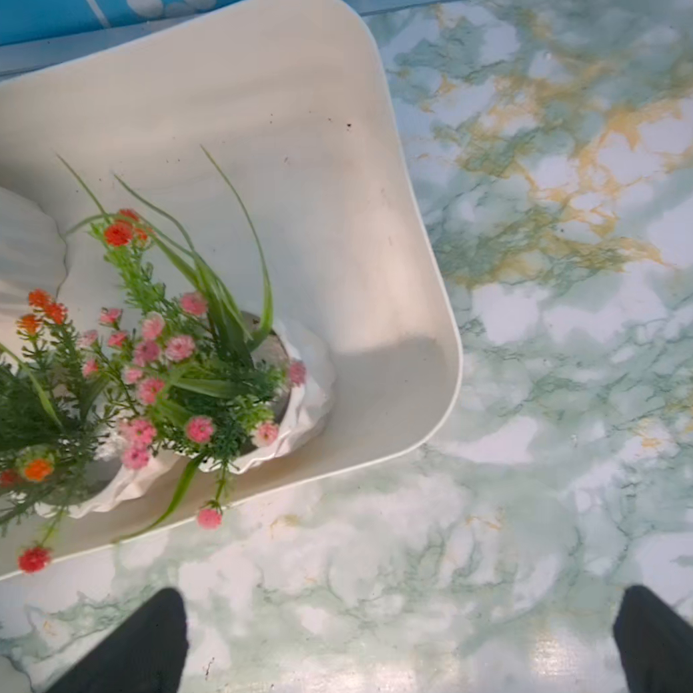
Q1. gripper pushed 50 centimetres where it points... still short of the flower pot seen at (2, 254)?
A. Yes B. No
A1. B. No

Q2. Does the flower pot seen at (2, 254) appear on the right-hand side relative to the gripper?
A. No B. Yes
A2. A. No

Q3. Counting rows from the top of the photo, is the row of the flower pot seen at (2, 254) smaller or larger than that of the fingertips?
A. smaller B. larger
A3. A. smaller

